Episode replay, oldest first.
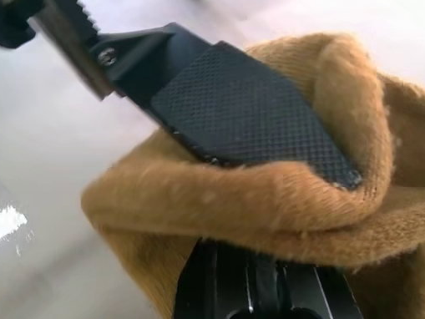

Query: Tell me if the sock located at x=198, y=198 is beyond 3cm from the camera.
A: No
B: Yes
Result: B
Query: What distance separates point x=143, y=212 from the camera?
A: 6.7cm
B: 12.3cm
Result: A
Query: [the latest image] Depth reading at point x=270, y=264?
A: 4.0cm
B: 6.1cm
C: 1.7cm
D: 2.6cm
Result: B
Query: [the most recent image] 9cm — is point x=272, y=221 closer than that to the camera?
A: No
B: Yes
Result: B
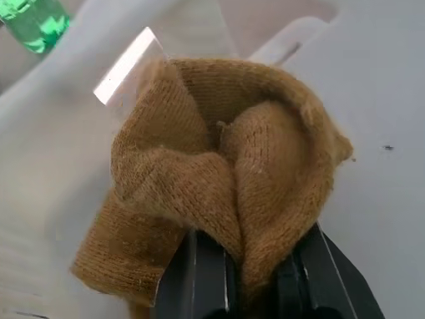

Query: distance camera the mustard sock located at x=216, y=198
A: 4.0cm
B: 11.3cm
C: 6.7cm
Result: C
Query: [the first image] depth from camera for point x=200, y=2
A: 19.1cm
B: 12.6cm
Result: A
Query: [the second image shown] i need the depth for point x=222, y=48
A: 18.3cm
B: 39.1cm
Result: A
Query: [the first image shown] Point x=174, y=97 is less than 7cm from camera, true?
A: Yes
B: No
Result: B
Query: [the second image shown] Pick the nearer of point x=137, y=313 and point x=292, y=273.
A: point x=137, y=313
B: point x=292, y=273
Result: B
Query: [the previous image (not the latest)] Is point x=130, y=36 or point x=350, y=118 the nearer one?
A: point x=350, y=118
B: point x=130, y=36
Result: A
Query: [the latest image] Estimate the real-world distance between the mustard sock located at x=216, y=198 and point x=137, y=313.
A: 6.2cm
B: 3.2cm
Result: A
